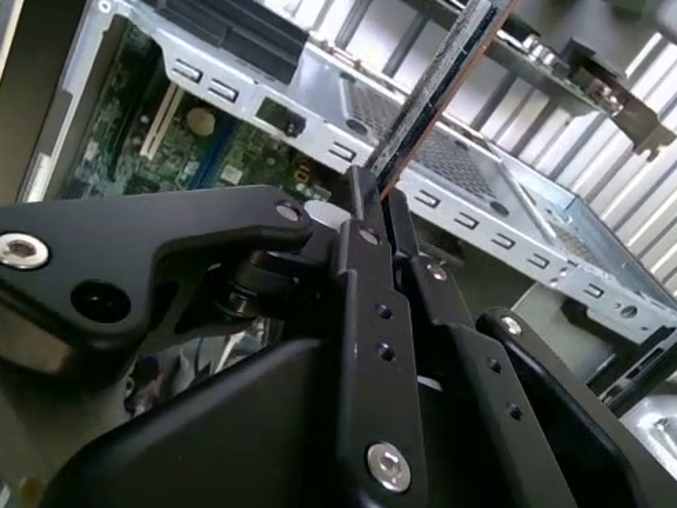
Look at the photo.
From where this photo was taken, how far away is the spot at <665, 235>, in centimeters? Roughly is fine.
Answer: About 45 cm.
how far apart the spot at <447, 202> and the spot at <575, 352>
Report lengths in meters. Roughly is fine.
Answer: I get 0.14 m.
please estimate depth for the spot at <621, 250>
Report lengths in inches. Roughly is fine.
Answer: I'd say 14 in.
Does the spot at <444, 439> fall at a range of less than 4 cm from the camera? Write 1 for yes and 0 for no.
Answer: 0
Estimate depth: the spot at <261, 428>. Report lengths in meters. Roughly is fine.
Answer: It's roughly 0.07 m from the lens.
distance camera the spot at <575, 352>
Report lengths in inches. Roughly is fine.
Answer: Close to 12 in.
